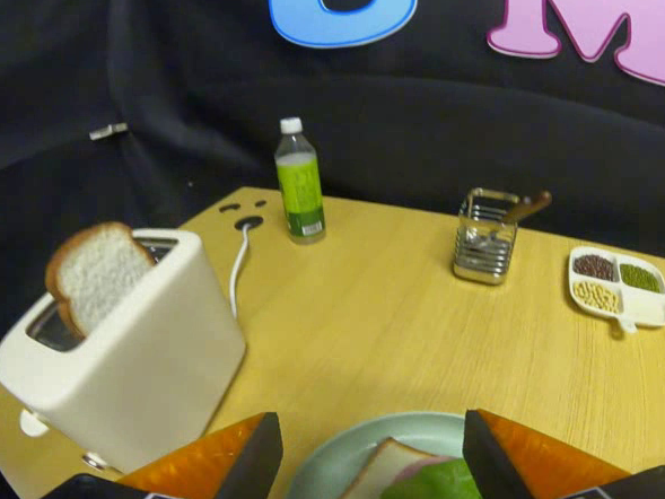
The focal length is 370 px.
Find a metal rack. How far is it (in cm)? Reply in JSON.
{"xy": [488, 237], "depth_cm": 45.7}
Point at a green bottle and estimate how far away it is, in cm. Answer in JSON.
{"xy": [298, 182], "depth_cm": 52.4}
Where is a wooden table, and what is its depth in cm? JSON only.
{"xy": [379, 326], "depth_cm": 43.0}
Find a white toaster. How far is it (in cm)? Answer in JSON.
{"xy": [132, 360], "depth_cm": 21.0}
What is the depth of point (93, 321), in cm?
22.1
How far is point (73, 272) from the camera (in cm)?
22.9
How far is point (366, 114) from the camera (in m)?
0.630
